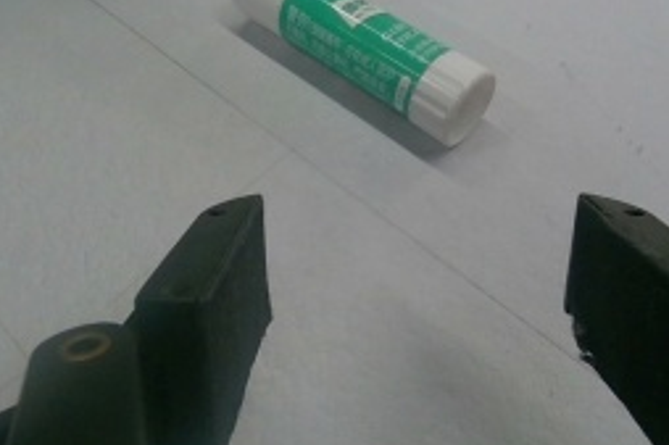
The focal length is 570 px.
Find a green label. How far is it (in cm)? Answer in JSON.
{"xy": [367, 43], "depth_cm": 17.3}
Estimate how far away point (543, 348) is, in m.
0.146
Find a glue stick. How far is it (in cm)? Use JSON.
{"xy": [428, 80], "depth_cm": 16.5}
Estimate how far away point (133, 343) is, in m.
0.068
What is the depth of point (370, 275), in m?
0.158
